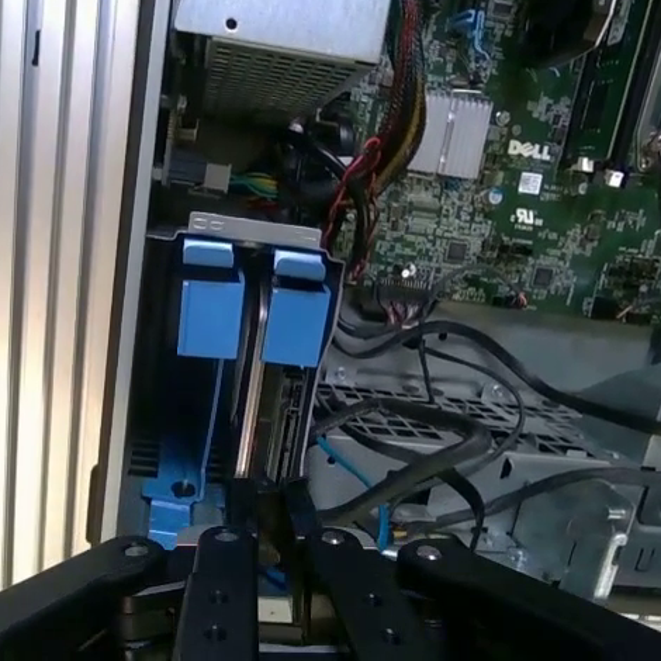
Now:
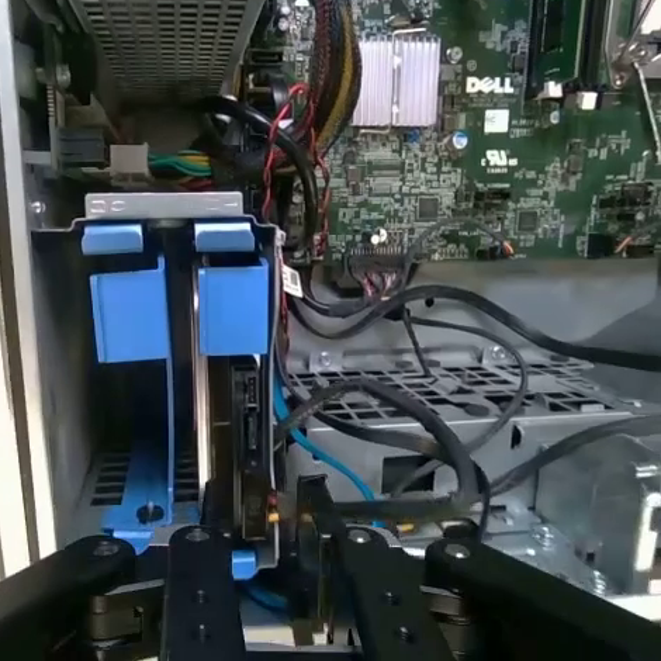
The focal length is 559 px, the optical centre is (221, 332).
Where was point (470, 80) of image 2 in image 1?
[513, 143]
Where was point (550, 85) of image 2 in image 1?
[584, 160]
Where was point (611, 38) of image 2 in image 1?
[644, 126]
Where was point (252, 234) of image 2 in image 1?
[323, 266]
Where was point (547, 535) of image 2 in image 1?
[521, 558]
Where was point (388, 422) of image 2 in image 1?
[397, 440]
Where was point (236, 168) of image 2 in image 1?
[300, 194]
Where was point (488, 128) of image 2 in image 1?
[522, 188]
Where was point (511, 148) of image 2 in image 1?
[539, 209]
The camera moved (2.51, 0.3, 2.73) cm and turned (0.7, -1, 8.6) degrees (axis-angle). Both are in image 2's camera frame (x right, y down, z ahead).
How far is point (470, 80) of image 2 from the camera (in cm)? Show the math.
Match in image 1: (513, 143)
Lens distortion: small
With the camera's turn undone = (513, 143) rotated by (-0.7, 1, -8.6) degrees = (493, 107)
Shift in y = 107 - 80 = 27 px
Pixels from centre = 107 - 332 = -225 px
Depth = (focal length * move down - pixels from centre * move ahead) / shift = (559 * 0.3 - (-225) * 2.73) / 27 = (167.7 - (-614.25)) / 27 = 781.95 / 27 = 29.0 cm
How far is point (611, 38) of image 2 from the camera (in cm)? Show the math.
Match in image 1: (644, 126)
Lens distortion: too large to triangulate
Estimated depth: about 28.9 cm
